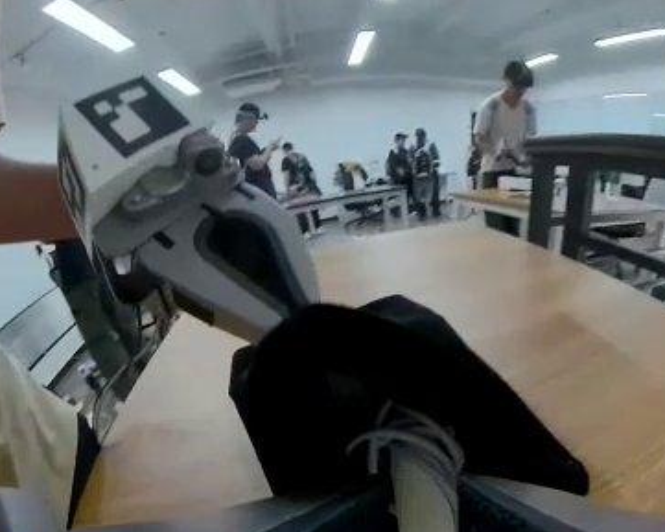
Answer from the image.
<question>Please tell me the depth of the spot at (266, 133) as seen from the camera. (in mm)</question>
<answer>Its depth is about 5896 mm.</answer>
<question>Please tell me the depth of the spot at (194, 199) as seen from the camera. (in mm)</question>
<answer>Its depth is about 182 mm.</answer>
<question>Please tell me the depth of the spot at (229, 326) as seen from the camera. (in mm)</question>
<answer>Its depth is about 155 mm.</answer>
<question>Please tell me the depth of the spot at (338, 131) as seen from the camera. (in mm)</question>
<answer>Its depth is about 5945 mm.</answer>
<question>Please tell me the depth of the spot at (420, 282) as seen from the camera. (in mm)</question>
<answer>Its depth is about 470 mm.</answer>
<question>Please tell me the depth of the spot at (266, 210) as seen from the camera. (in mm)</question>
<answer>Its depth is about 203 mm.</answer>
